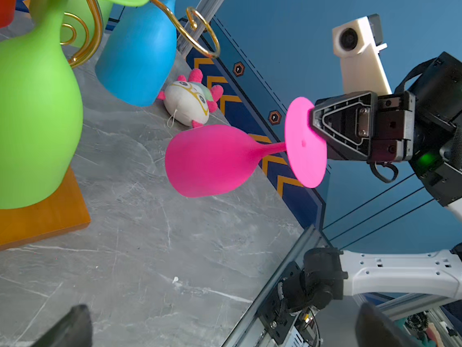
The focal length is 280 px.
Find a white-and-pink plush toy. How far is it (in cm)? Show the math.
Pixel: (190, 104)
Edges: (173, 81), (209, 113)
Span in pixels = √((209 − 173)² + (113 − 81)²) = 48 px
True span ≈ 11.3 cm
Depth = focal length × true span ÷ span in pixels = 280 × 11.3 ÷ 48 = 65.9 cm
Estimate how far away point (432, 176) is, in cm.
34.1
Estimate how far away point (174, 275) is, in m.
0.460
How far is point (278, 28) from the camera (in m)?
0.827
